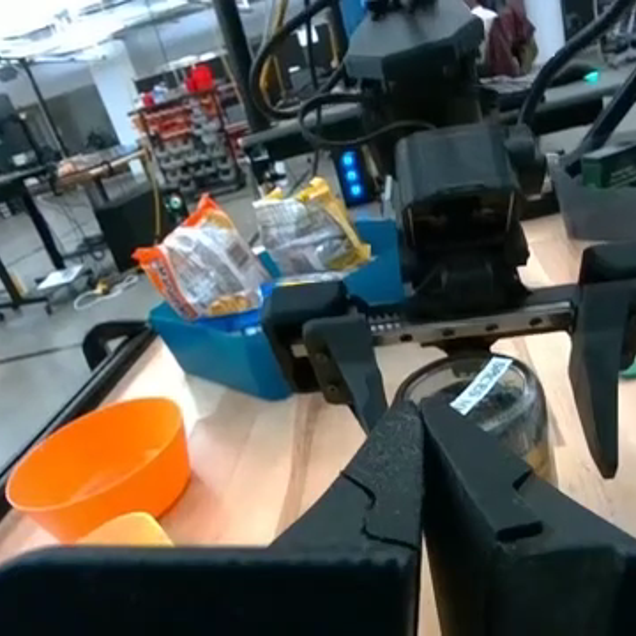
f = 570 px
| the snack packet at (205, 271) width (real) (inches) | 4 |
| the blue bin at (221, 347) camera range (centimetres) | 48 |
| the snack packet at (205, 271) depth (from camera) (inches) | 22 |
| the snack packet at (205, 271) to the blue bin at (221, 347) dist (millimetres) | 107 |
